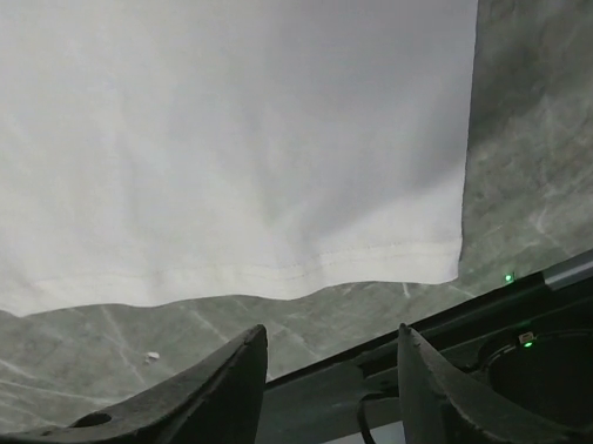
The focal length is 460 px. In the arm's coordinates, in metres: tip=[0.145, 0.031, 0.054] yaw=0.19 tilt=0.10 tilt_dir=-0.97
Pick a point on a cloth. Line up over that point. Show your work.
Cloth: at (164, 152)
Spot straight below the gripper: (329, 229)
Offset right in the picture ≈ -0.048 m
Offset up in the picture ≈ 0.040 m
Picture right, in the arm's axes = (cos(yaw), sin(yaw)) = (cos(0.19), sin(0.19)) = (0.982, 0.189)
Picture up, in the arm's axes = (-sin(yaw), cos(yaw)) = (-0.189, 0.982)
Move = offset right * picture right + offset up * picture up = -0.048 * (0.982, 0.189) + 0.040 * (-0.189, 0.982) = (-0.055, 0.030) m
New position = tip + move = (0.145, 0.031) + (-0.055, 0.030) = (0.090, 0.061) m
Distance to move = sqrt((-0.055)^2 + 0.030^2) = 0.063 m
Lined up to begin with (within 0.02 m)? 0.063 >= 0.02, so no
